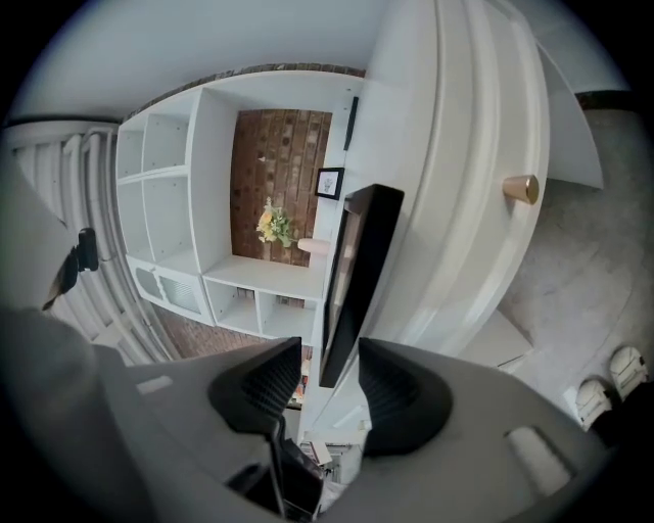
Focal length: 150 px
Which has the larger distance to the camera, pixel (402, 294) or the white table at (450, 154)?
Pixel (402, 294).
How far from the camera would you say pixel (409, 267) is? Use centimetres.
9cm.
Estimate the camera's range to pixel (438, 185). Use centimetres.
7cm.
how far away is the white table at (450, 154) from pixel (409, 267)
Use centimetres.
7cm.
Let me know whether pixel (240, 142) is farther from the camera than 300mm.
Yep.
